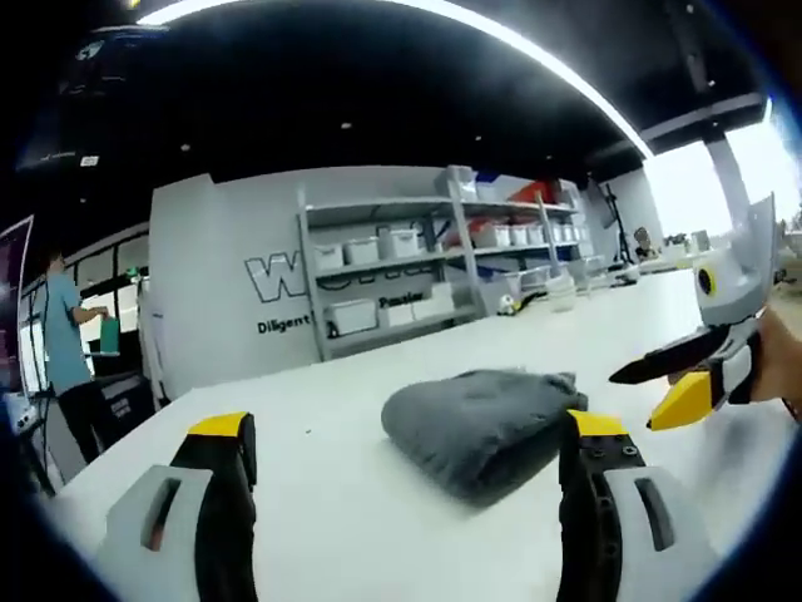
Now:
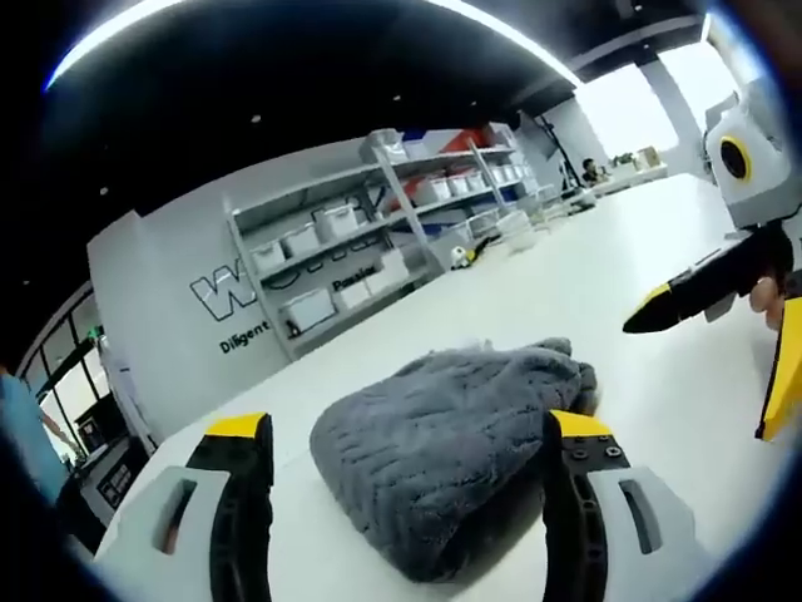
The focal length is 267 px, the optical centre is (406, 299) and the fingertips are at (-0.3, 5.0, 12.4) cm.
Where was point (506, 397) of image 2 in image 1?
[528, 395]
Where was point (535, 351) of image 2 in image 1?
[551, 374]
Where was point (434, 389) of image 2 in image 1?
[485, 385]
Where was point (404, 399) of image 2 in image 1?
[464, 388]
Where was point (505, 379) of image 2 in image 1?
[529, 386]
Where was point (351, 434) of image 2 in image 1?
[424, 401]
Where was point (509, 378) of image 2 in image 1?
[532, 386]
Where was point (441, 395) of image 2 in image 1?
[489, 389]
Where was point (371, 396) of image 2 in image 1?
[440, 385]
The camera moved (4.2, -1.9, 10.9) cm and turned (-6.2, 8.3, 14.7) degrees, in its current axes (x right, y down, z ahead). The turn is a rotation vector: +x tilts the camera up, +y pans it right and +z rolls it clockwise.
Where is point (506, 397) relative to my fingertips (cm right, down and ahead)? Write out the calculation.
Match in image 1: (528, 395)
Lens distortion: noticeable, but triangulation still works here
Without the rotation = (528, 395) rotated by (6.2, -8.3, -14.7) degrees = (497, 333)
Disparity in y = 333 - 397 = -64 px
Pixels from centre = 333 - 299 = 34 px
Depth = (focal length * move down - pixels from centre * move ahead) / disparity = (267 * (-1.9) - 34 * 10.9) / (-64) = (-507.3 - 370.6) / (-64) = -877.9 / (-64) = 13.7 cm
Right of the camera ≈ 5.7 cm
Down from the camera ≈ 5.6 cm
From the fingertips = (right, down, depth) - fingertips = (5.7, 5.6, 13.7) - (-0.3, 5.0, 12.4) = (6.0, 0.6, 1.3) cm
Between the fingers? no
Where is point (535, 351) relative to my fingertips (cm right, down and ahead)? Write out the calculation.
Match in image 1: (551, 374)
Lens distortion: noticeable, but triangulation still works here
Without the rotation = (551, 374) rotated by (6.2, -8.3, -14.7) degrees = (512, 309)
Disparity in y = 309 - 351 = -42 px
Pixels from centre = 309 - 299 = 10 px
Depth = (focal length * move down - pixels from centre * move ahead) / disparity = (267 * (-1.9) - 10 * 10.9) / (-42) = (-507.3 - 109) / (-42) = -616.3 / (-42) = 14.7 cm
Right of the camera ≈ 7.9 cm
Down from the camera ≈ 3.2 cm
From the fingertips = (right, down, depth) - fingertips = (7.9, 3.2, 14.7) - (-0.3, 5.0, 12.4) = (8.2, -1.8, 2.3) cm
Between the fingers? no
